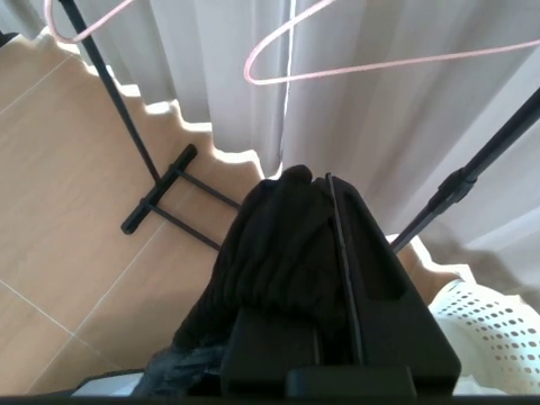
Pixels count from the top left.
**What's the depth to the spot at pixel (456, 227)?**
Around 103.5 cm.

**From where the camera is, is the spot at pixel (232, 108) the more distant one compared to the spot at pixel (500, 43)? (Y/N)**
Y

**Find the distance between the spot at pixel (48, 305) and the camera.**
Its depth is about 119.7 cm.

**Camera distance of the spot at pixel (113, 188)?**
The depth is 136.8 cm.

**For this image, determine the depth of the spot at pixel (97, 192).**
That's 136.0 cm.

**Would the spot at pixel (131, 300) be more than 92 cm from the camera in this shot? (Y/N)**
Y

